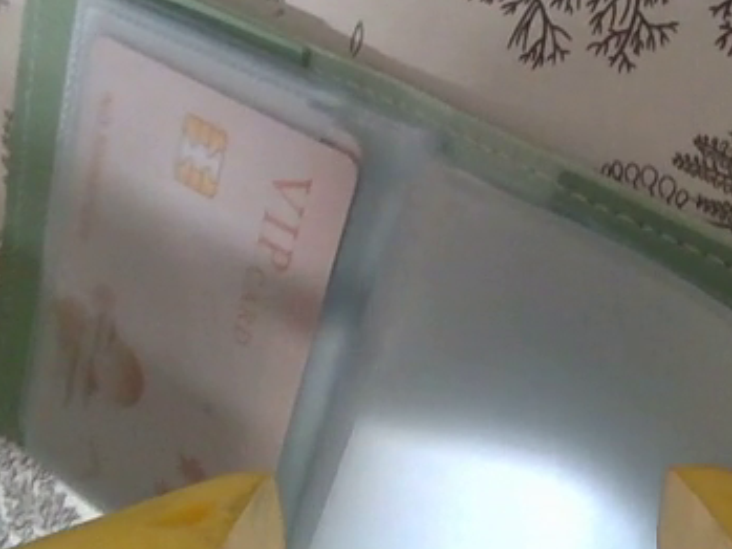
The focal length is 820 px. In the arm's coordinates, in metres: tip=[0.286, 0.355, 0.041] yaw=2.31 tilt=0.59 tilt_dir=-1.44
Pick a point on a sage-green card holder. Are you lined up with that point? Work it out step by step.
Sage-green card holder: pixel (280, 262)
Spot straight below the gripper: (535, 447)
Error right in the picture ≈ -0.040 m
Error up in the picture ≈ 0.023 m
Picture right, in the arm's axes = (cos(yaw), sin(yaw)) = (cos(2.31), sin(2.31)) = (-0.674, 0.739)
Picture up, in the arm's axes = (-sin(yaw), cos(yaw)) = (-0.739, -0.674)
Move = error right * picture right + error up * picture up = -0.040 * (-0.674, 0.739) + 0.023 * (-0.739, -0.674) = (0.010, -0.045) m
Goal = tip + move = (0.286, 0.355) + (0.010, -0.045) = (0.296, 0.310) m
Distance to move = sqrt(0.010^2 + (-0.045)^2) = 0.046 m
Lined up (within 0.02 m)? 0.046 >= 0.02, so no
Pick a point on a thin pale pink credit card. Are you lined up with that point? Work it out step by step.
Thin pale pink credit card: pixel (206, 210)
Spot straight below the gripper: (535, 447)
Error right in the picture ≈ -0.054 m
Error up in the picture ≈ 0.030 m
Picture right, in the arm's axes = (cos(yaw), sin(yaw)) = (cos(2.31), sin(2.31)) = (-0.674, 0.739)
Picture up, in the arm's axes = (-sin(yaw), cos(yaw)) = (-0.739, -0.674)
Move = error right * picture right + error up * picture up = -0.054 * (-0.674, 0.739) + 0.030 * (-0.739, -0.674) = (0.014, -0.060) m
Goal = tip + move = (0.286, 0.355) + (0.014, -0.060) = (0.300, 0.295) m
Distance to move = sqrt(0.014^2 + (-0.060)^2) = 0.062 m
Lined up (within 0.02 m)? 0.062 >= 0.02, so no
